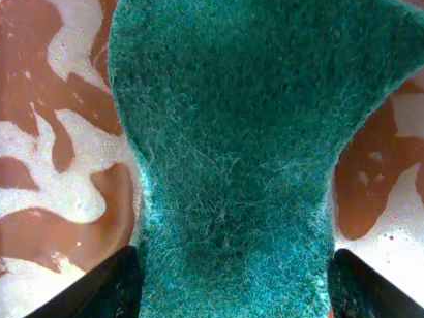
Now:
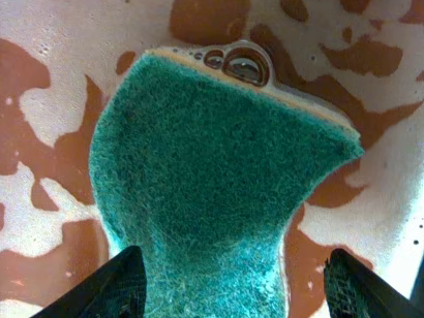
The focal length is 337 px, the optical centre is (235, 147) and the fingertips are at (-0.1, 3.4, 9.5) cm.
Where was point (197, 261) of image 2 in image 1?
[240, 185]
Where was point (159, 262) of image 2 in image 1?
[193, 189]
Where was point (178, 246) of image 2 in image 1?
[216, 167]
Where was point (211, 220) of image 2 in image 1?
[258, 134]
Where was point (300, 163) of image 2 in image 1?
[373, 62]
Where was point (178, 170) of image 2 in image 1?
[217, 70]
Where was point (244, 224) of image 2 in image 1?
[298, 141]
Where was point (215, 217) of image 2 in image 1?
[264, 130]
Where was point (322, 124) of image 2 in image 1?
[407, 6]
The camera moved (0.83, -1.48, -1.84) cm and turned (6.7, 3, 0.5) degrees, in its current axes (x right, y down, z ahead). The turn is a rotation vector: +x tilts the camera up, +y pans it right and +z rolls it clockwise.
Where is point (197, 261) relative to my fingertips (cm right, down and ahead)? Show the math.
Same point in image 1: (240, 185)
Lens distortion: small
Without the rotation = (240, 185) rotated by (-6.7, -3, -0.5) degrees = (223, 226)
Parallax in y = 226 - 261 = -35 px
Pixels from centre = 226 - 147 = 79 px
Depth = (focal length * move down - pixels from centre * move ahead) / parallax = (337 * (-1.48) - 79 * (-1.84)) / (-35) = (-498.76 - (-145.36)) / (-35) = -353.4 / (-35) = 10.1 cm
Right of the camera = (x - centre x) * depth / focal length = (197 - 235) * 10.1 / 337 = -1.1 cm
Down from the camera = (y - centre y) * depth / focal length = (261 - 147) * 10.1 / 337 = 3.4 cm
From the fingertips = (right, down, depth) - fingertips = (-1.1, 3.4, 10.1) - (-0.1, 3.4, 9.5) = (-1.0, 0.0, 0.6) cm
Would the fingertips close on that exact spot? yes
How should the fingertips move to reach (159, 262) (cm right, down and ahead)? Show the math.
Same point in image 1: (193, 189)
Lens distortion: small
Without the rotation = (193, 189) rotated by (-6.7, -3, -0.5) degrees = (174, 231)
Parallax in y = 231 - 262 = -31 px
Pixels from centre = 231 - 147 = 84 px
Depth = (focal length * move down - pixels from centre * move ahead) / parallax = (337 * (-1.48) - 84 * (-1.84)) / (-31) = (-498.76 - (-154.56)) / (-31) = -344.2 / (-31) = 11.1 cm
Right of the camera = (x - centre x) * depth / focal length = (159 - 235) * 11.1 / 337 = -2.5 cm
Down from the camera = (y - centre y) * depth / focal length = (262 - 147) * 11.1 / 337 = 3.8 cm
From the fingertips = (right, down, depth) - fingertips = (-2.5, 3.8, 11.1) - (-0.1, 3.4, 9.5) = (-2.4, 0.4, 1.6) cm
Would the fingertips close on that exact spot? maybe
